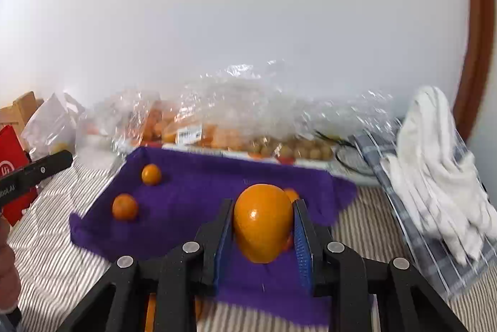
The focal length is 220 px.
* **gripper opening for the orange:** 3 cm
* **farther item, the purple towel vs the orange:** the purple towel
